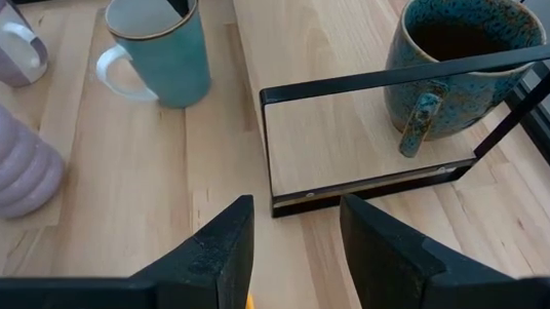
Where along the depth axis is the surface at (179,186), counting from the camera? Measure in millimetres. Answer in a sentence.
From where the picture was taken, the surface at (179,186) is about 364 mm away.
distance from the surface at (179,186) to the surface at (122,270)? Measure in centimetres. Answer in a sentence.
The real-world distance between the surface at (179,186) and the surface at (122,270) is approximately 9.8 cm.
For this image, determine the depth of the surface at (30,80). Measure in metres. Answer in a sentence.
The distance between the lens and the surface at (30,80) is 0.444 m.
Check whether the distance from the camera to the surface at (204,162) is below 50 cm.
yes
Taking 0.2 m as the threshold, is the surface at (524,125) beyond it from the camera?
yes
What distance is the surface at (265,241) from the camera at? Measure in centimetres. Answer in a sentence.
The z-distance from the camera to the surface at (265,241) is 33.0 cm.
